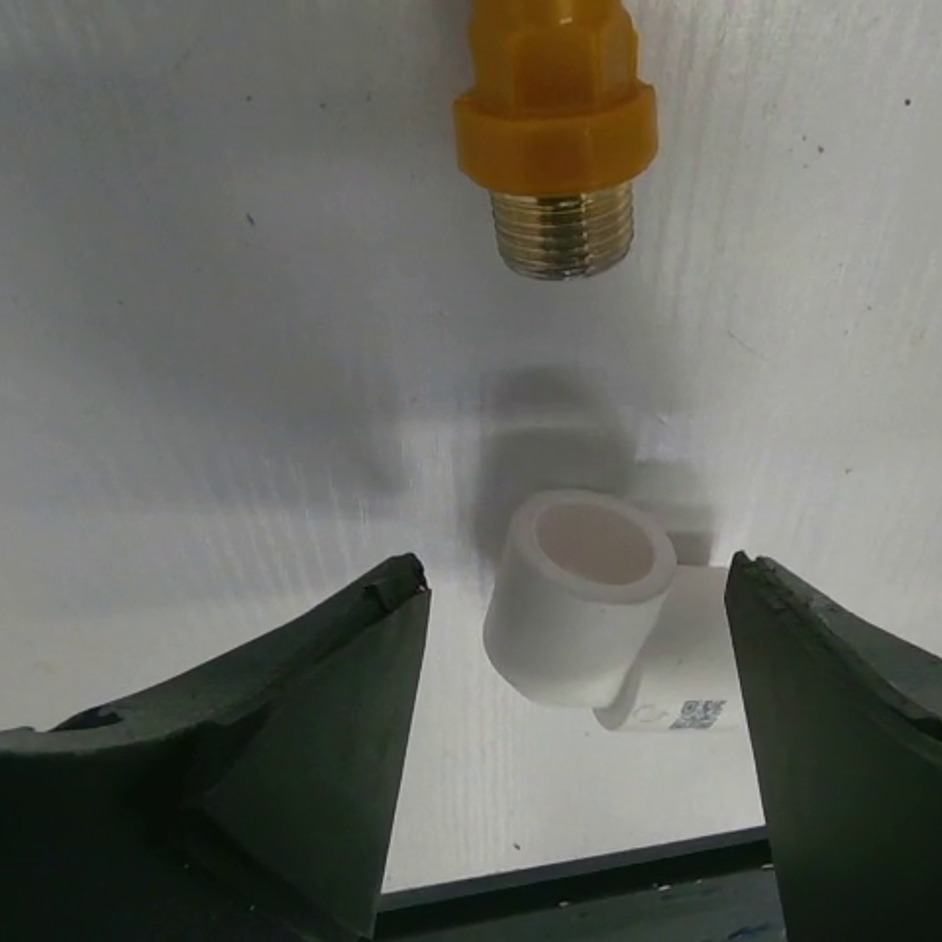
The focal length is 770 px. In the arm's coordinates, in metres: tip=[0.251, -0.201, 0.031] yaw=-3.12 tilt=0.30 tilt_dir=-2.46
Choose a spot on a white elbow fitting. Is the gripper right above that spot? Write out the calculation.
White elbow fitting: at (603, 627)
Where the gripper would land: (578, 572)
Gap right in the picture ≈ 0.001 m
Gap up in the picture ≈ 0.002 m
Picture right, in the arm's axes = (cos(yaw), sin(yaw)) = (cos(-3.12), sin(-3.12)) = (-1.000, -0.022)
Picture up, in the arm's axes = (-sin(yaw), cos(yaw)) = (0.022, -1.000)
Move = gap right × picture right + gap up × picture up = 0.001 × (-1.000, -0.022) + 0.002 × (0.022, -1.000) = (-0.001, -0.002) m
New position = tip + move = (0.251, -0.201) + (-0.001, -0.002) = (0.250, -0.203) m
Distance to move = √((-0.001)² + (-0.002)²) = 0.002 m
Lined up (within 0.02 m)? 0.002 < 0.02, so yes
